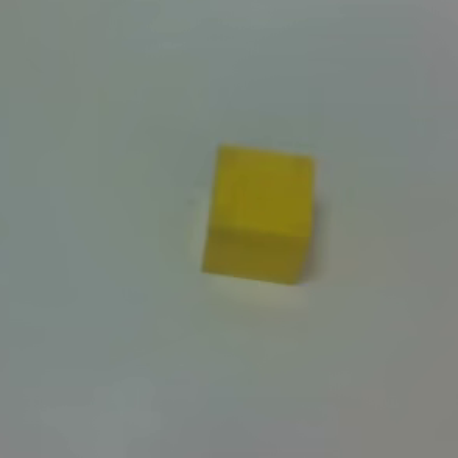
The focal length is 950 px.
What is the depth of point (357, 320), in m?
0.389
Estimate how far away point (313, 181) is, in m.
0.391
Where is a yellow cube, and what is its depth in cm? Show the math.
Location: (259, 232)
Opposite edges: (253, 277), (270, 151)
Span in pixels = √((270 - 253)² + (277 - 151)²) = 127 px
True span ≈ 5.3 cm
Distance = focal length × true span / span in pixels = 950 × 5.3 / 127 = 39.6 cm
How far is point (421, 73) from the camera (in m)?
0.477
